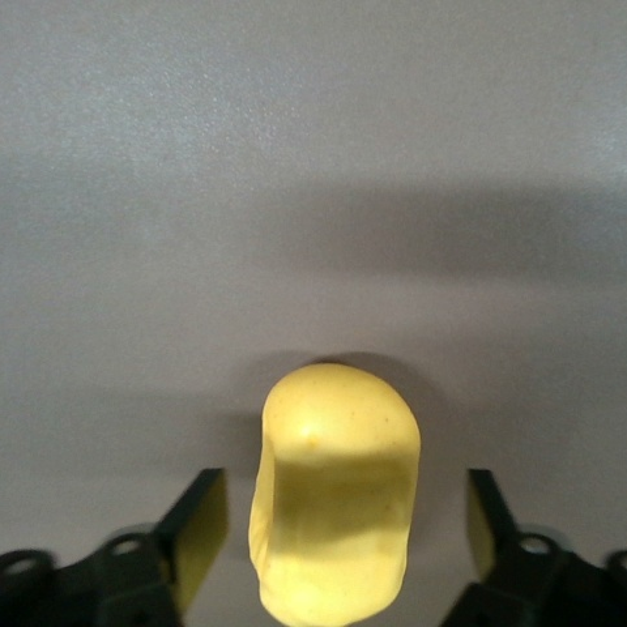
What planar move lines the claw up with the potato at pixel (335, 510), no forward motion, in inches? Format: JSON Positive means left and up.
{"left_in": 0.1, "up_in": 0.2}
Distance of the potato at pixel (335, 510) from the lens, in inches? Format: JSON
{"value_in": 6.1}
